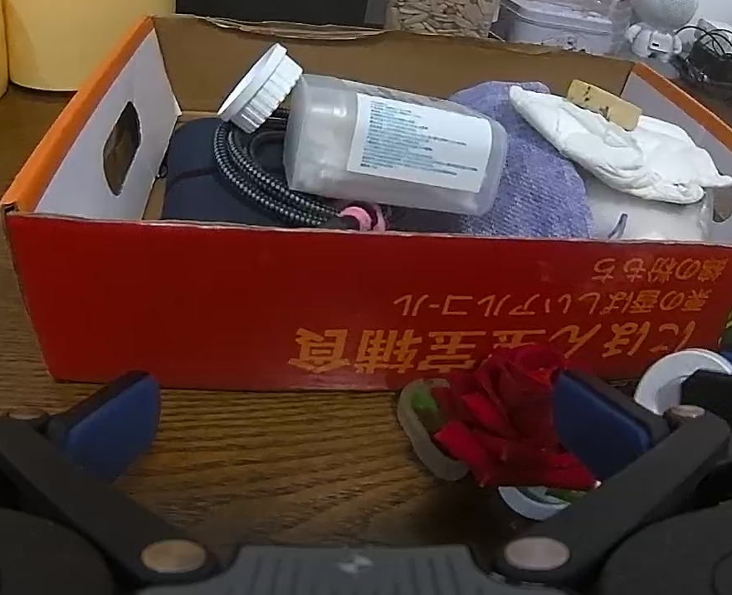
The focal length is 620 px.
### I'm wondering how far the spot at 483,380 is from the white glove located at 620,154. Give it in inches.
around 4.7 in

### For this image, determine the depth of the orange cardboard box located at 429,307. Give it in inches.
around 7.5 in

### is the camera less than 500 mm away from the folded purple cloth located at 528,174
yes

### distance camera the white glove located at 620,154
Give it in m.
around 0.235 m

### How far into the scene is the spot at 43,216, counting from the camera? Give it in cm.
around 15.4 cm

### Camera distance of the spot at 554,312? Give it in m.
around 0.199 m

